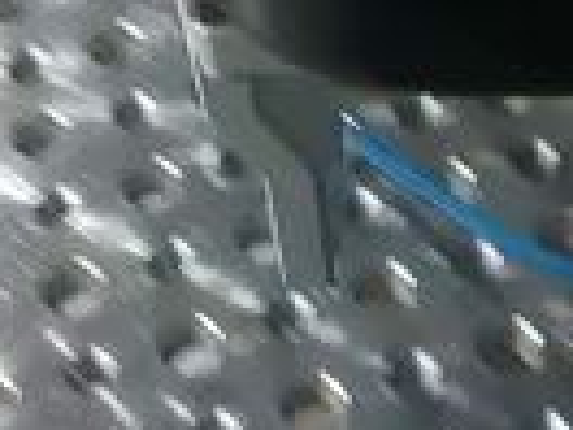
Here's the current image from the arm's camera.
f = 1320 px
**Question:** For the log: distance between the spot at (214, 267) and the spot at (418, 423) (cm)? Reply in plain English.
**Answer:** ~3.9 centimeters

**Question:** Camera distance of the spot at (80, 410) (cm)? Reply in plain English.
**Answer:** That's 18.7 centimeters.

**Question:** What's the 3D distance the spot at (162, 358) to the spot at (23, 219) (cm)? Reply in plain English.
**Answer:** About 3.3 centimeters.

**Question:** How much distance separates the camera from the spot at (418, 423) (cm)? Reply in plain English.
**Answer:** Roughly 17.8 centimeters from the viewpoint.

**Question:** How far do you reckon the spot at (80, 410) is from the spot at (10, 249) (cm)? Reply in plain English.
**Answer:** approx 3.0 centimeters

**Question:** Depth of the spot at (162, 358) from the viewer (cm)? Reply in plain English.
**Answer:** I'd estimate 18.9 centimeters.

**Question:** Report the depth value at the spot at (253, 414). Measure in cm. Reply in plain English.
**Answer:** About 18.3 centimeters.

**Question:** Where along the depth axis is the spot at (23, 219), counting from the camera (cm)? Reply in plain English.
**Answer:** 20.5 centimeters from the camera.

